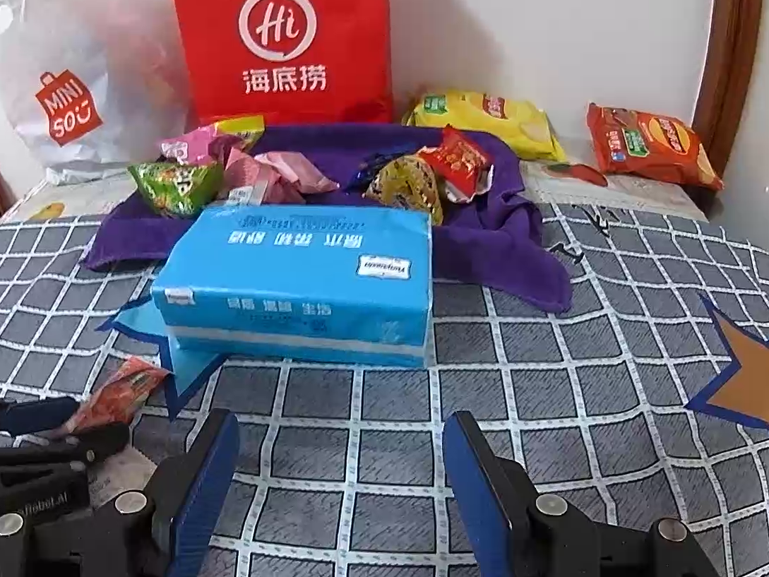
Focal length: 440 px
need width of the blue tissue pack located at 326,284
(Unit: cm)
9.3cm
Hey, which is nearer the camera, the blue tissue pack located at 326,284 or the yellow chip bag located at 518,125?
The blue tissue pack
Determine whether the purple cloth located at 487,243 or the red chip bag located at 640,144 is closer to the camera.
The purple cloth
